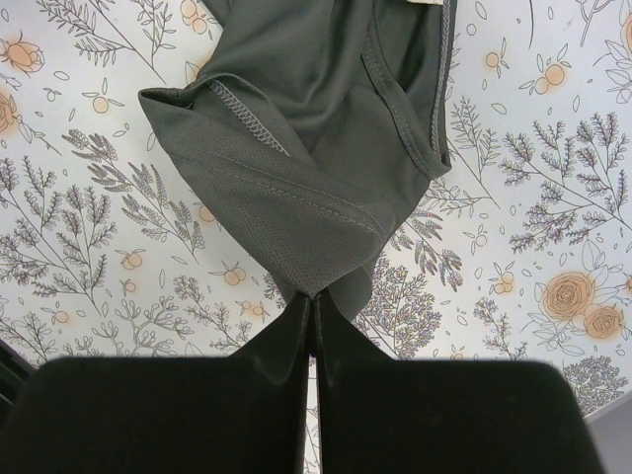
**What depth would a depth sensor at the camera report for pixel (588,185)?**
About 26.3 centimetres

**Which has the lower depth value, pixel (111,320) or pixel (219,88)?**
Pixel (219,88)

**Has pixel (55,16) got more than 10 centimetres of space between it and the camera? True or false?**
True

**For pixel (27,361) and pixel (299,84), which is farther from the camera?**
Pixel (27,361)

**Based on this photo, what's the distance between pixel (27,361) and pixel (592,372)?**
About 43.5 centimetres

**Is pixel (592,372) out past 40 centimetres from the camera? True or false?**
False

**Roughly how far is pixel (219,88) from pixel (299,84) in the actual scene?**
About 4.5 centimetres

**Tell me the distance between pixel (588,185) and pixel (55,16).**
About 34.8 centimetres

